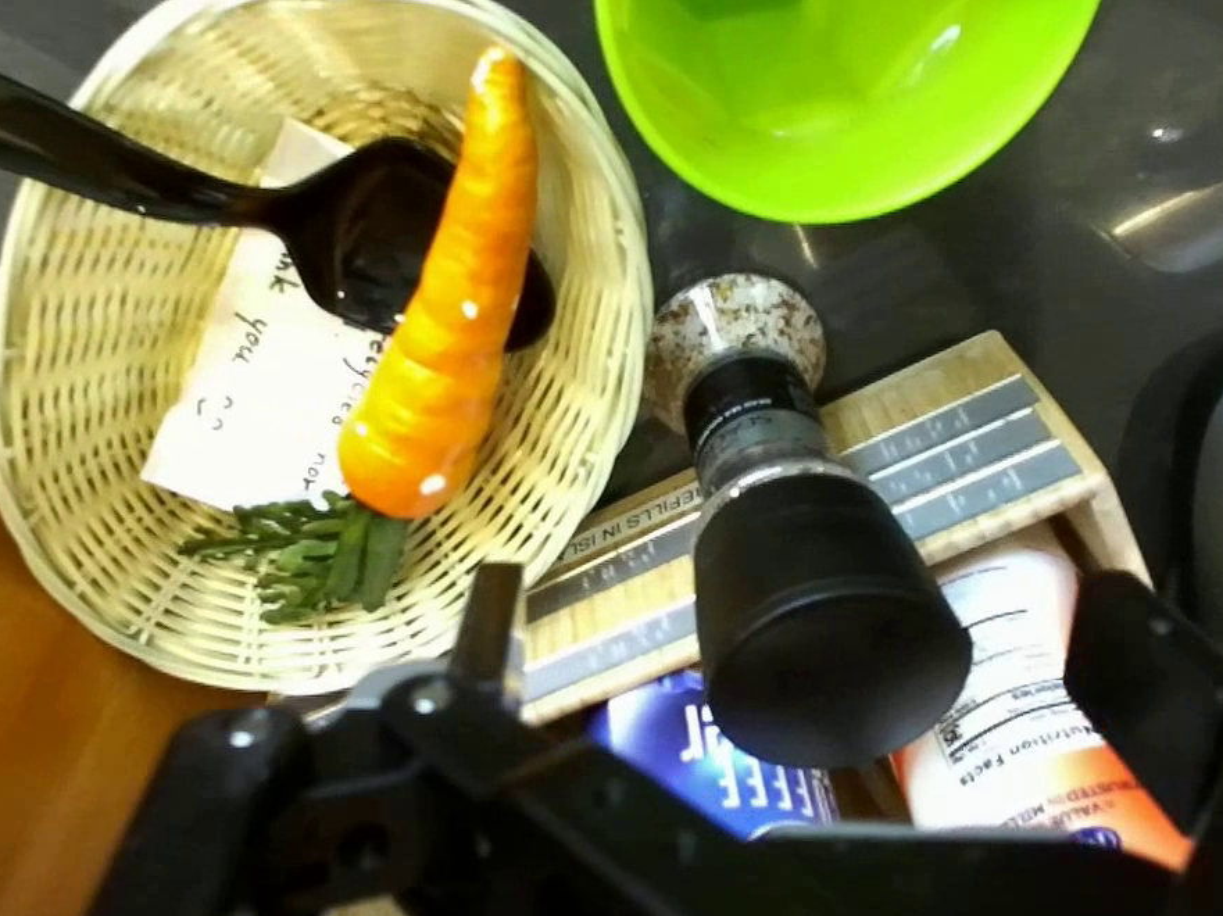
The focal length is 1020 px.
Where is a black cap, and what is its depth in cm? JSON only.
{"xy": [821, 623], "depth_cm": 21.2}
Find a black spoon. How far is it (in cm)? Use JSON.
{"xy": [127, 165], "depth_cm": 23.3}
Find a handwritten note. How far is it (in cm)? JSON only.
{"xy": [240, 403], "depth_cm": 32.3}
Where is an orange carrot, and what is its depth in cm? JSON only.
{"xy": [442, 347], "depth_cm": 26.5}
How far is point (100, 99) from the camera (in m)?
0.231
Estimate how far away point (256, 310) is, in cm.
30.9
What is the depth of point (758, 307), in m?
0.313
